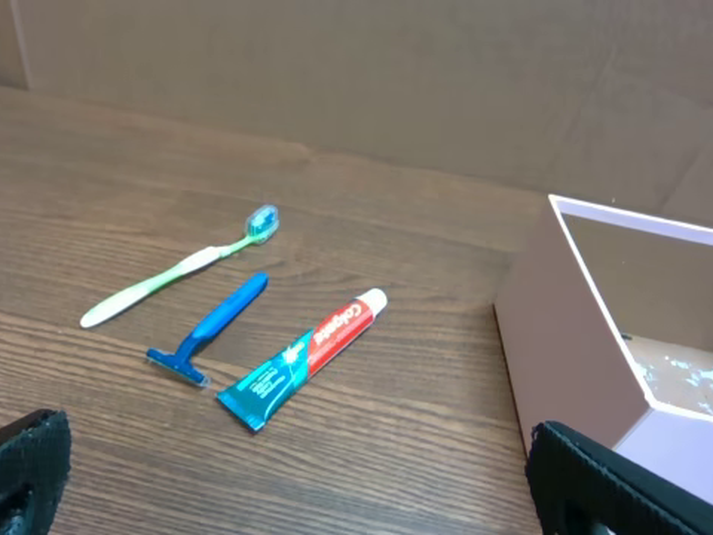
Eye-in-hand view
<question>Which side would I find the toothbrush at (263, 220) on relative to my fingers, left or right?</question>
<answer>Left.</answer>
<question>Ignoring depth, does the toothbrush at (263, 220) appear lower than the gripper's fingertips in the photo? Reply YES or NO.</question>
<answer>NO.</answer>
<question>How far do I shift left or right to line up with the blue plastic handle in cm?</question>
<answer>Left: 4.1 cm.</answer>
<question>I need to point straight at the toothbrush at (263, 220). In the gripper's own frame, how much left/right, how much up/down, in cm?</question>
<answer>Left: 2.9 cm; down: 7.3 cm.</answer>
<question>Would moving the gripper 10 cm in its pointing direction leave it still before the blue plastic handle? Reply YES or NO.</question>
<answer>YES.</answer>
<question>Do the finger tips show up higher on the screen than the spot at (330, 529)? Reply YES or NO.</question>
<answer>YES.</answer>
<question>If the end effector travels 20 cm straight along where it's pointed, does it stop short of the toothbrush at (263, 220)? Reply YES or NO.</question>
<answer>YES.</answer>
